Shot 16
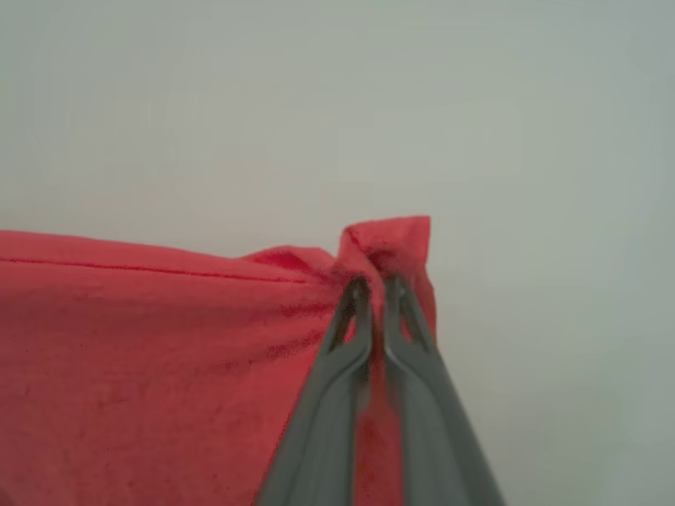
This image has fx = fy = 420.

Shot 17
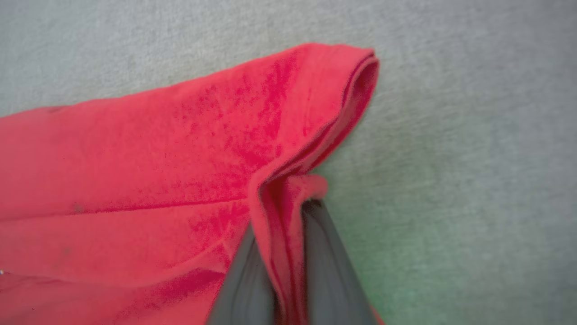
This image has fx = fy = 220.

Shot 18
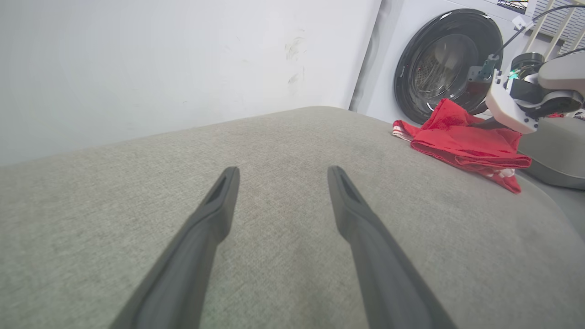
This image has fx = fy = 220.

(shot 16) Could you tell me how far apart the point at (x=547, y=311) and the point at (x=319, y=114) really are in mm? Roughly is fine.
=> That's roughly 195 mm.
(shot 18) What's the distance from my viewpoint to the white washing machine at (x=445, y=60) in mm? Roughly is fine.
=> That's 973 mm.
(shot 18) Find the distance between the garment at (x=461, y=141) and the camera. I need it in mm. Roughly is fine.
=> Its depth is about 344 mm.
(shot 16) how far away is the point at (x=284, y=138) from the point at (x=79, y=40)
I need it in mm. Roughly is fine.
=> About 135 mm apart.
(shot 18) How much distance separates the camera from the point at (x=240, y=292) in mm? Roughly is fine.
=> About 116 mm.
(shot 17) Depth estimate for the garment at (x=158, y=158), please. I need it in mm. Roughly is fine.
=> I'd estimate 109 mm.
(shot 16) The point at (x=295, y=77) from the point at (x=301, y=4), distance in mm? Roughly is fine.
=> About 38 mm apart.
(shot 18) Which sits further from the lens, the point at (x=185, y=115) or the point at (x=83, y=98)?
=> The point at (x=185, y=115), I'd say.
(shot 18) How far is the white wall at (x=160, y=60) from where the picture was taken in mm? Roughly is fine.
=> It's 418 mm away.
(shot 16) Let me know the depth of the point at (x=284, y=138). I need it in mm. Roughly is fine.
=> Roughly 255 mm.
